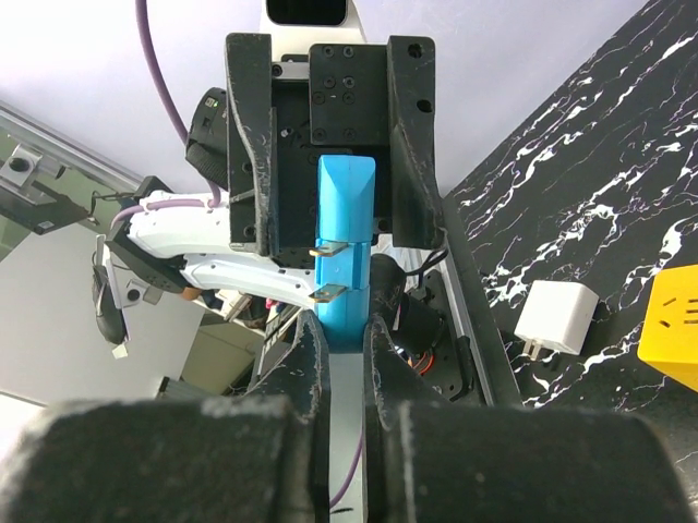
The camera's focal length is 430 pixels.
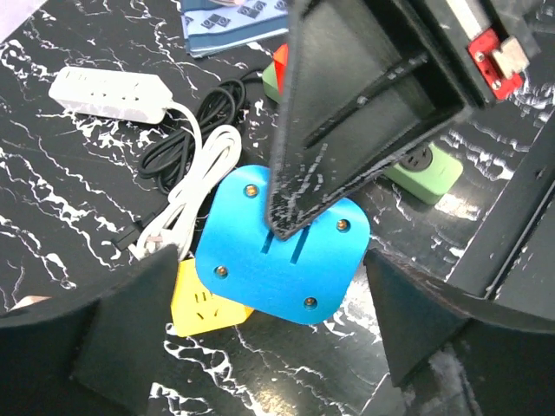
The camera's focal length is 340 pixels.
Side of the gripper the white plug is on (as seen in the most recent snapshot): left
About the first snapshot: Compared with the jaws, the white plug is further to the right in the image.
